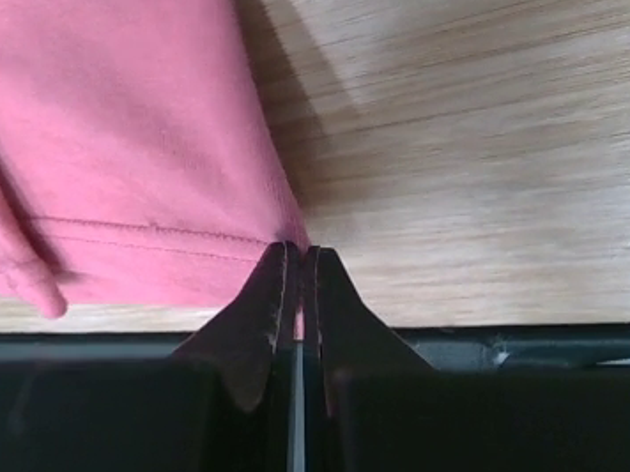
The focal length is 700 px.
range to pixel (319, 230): 17 centimetres.
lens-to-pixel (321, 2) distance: 13 centimetres.
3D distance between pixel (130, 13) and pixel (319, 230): 7 centimetres.
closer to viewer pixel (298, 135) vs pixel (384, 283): Pixel (298, 135).
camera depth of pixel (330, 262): 13 centimetres.
